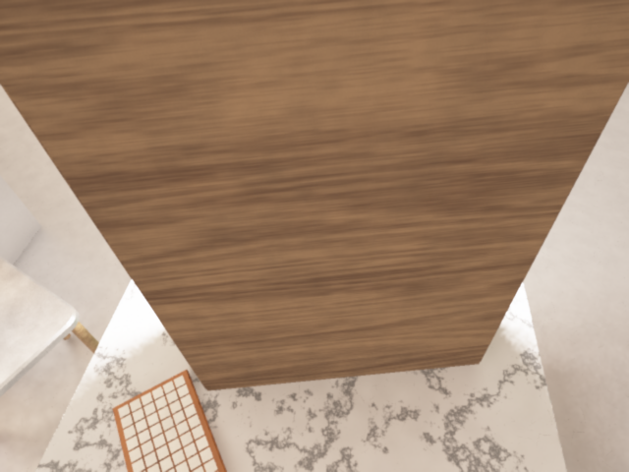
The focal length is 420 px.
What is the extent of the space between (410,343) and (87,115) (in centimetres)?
52.2

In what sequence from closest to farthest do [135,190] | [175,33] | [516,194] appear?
1. [175,33]
2. [135,190]
3. [516,194]

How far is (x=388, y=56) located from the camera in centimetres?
30.3

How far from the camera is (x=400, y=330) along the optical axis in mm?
612

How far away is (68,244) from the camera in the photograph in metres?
1.855

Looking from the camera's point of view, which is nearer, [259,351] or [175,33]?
[175,33]

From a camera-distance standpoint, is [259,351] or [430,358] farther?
[430,358]

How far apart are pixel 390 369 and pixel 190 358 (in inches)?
12.86

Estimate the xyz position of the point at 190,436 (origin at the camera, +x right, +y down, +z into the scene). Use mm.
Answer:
(-194, 312, 659)

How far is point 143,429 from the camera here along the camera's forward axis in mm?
670

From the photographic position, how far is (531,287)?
1556 millimetres

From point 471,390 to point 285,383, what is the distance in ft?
1.012

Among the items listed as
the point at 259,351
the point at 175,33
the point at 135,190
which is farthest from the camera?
the point at 259,351

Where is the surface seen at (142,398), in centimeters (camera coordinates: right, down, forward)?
(-28.7, 27.1, 70.3)

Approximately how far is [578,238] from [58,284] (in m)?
2.104

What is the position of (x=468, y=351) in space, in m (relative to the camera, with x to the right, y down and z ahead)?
(0.248, 0.186, 0.681)

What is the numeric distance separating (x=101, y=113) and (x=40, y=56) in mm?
51

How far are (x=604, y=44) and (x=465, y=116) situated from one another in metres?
0.105

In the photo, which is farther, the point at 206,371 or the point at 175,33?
the point at 206,371

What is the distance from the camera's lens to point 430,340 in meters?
0.643

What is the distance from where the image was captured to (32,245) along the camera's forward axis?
6.120 ft

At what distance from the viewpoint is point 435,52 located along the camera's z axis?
0.996 feet

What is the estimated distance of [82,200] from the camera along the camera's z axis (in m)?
0.383
